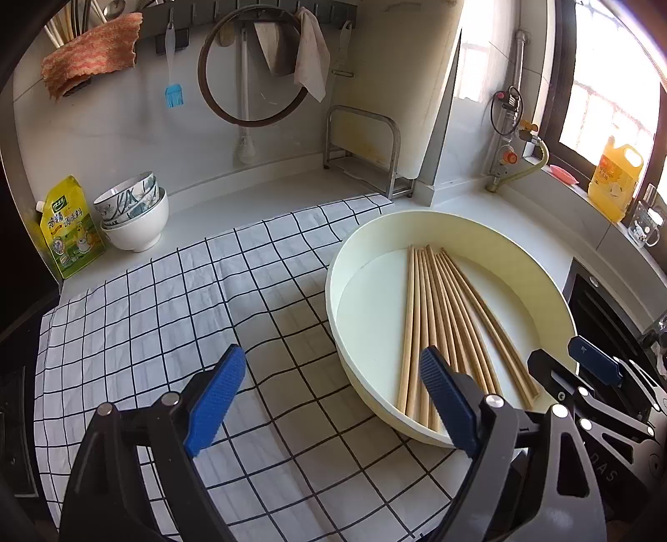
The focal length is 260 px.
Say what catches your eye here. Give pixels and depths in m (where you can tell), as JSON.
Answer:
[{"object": "checked cloth", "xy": [166, 300], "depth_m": 0.289}, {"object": "yellow pouch", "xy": [69, 225]}, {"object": "basin", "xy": [333, 267], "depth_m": 0.229}, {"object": "metal rack", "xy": [362, 150], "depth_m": 0.480}]

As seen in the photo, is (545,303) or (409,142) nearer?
(545,303)

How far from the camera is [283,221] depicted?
0.387 m

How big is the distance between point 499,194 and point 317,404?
2.399 feet

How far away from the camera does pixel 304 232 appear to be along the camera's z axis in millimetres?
391

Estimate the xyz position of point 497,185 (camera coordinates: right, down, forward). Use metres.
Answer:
(0.460, -0.265, 0.572)

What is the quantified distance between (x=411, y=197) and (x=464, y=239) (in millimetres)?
224

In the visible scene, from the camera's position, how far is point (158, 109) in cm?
30.1

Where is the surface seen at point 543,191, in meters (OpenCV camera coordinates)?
(0.574, -0.243, 0.487)

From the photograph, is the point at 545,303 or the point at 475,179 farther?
the point at 475,179

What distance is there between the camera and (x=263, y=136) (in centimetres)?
46.7

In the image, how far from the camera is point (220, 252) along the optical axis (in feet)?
1.147

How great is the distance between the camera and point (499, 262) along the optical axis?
1.022ft

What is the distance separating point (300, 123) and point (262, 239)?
316mm

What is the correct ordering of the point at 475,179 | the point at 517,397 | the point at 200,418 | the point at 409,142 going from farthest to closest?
the point at 475,179, the point at 409,142, the point at 517,397, the point at 200,418

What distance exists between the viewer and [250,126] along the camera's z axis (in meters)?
0.380

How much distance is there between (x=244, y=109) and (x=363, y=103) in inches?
9.38

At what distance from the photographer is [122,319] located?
0.849ft
